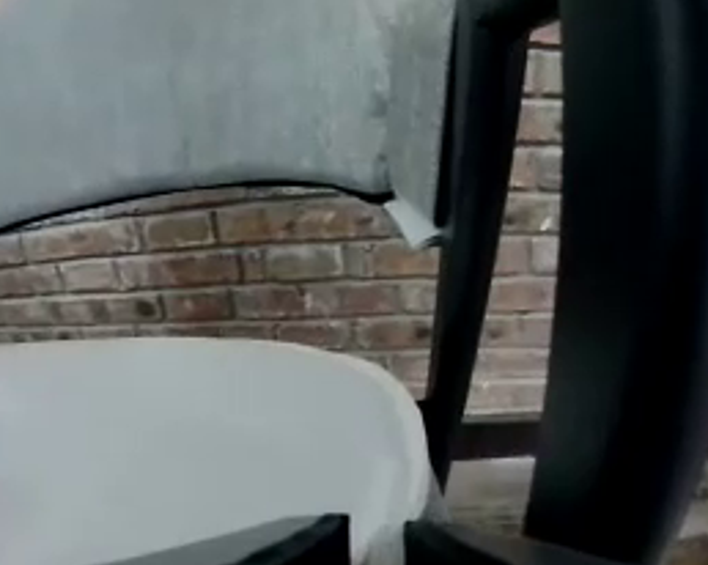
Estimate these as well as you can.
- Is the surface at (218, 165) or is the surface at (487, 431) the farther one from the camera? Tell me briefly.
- The surface at (487, 431) sits farther back.
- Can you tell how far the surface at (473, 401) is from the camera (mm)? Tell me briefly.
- It's about 642 mm away.
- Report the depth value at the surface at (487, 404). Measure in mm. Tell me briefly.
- Looks like 641 mm.
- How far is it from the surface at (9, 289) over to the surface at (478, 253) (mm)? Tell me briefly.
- The distance is about 837 mm.
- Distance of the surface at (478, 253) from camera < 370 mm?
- Yes.
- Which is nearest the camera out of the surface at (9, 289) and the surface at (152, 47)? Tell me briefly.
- Should be the surface at (152, 47).
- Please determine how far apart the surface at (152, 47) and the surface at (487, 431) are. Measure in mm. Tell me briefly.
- The distance is about 688 mm.
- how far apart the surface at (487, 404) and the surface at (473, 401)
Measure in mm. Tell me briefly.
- Roughly 24 mm in a straight line.
